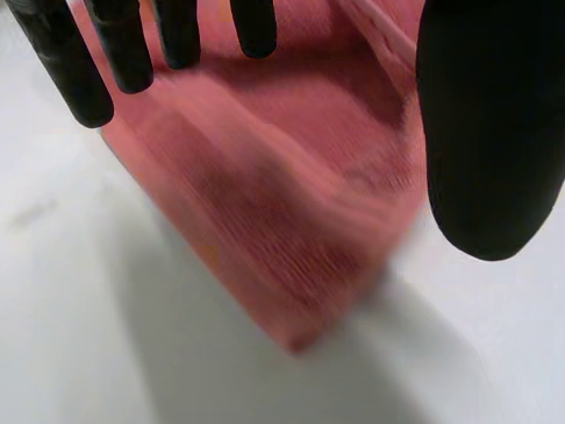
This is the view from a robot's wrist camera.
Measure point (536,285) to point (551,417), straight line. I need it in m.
0.055 m

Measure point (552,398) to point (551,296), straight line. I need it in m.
0.044 m

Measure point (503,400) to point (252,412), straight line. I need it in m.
0.098 m

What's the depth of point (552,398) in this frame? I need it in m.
0.180 m

